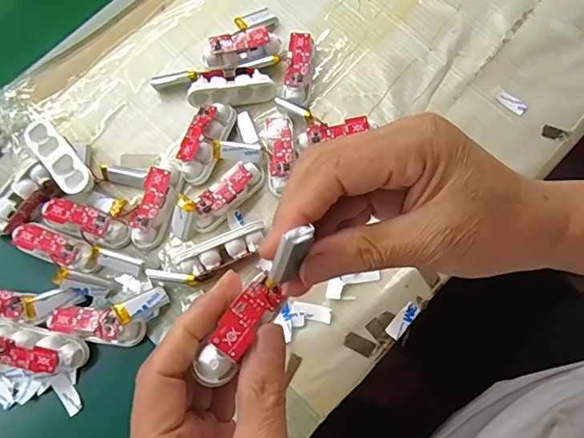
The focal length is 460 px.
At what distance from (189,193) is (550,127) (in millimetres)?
270

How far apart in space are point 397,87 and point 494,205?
0.189 m

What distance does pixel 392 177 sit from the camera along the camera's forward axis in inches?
7.40

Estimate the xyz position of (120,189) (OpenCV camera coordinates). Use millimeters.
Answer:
(-124, -22, 347)

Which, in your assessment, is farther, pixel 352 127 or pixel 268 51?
pixel 268 51

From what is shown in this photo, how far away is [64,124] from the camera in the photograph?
36.1cm

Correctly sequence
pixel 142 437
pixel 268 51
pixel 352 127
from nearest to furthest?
pixel 142 437, pixel 352 127, pixel 268 51

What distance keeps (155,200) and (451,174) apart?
8.17 inches

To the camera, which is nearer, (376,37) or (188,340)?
(188,340)

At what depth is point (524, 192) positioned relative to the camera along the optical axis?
0.643 ft

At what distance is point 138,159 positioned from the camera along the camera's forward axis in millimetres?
350

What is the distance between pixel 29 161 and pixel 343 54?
239 millimetres

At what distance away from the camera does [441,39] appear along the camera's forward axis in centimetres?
35.8

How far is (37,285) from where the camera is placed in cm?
34.3

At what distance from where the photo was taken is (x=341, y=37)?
364 millimetres

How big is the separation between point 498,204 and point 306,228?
0.264 ft

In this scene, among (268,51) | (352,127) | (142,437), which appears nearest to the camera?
(142,437)

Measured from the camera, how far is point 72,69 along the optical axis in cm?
36.9

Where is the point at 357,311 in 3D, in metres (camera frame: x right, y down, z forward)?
(0.044, 0.062, 0.309)

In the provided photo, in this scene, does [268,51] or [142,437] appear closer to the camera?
[142,437]

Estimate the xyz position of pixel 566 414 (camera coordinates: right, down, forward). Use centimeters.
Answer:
(19.9, 14.2, 32.4)

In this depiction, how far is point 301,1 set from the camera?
37.7cm

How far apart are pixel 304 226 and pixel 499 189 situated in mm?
83
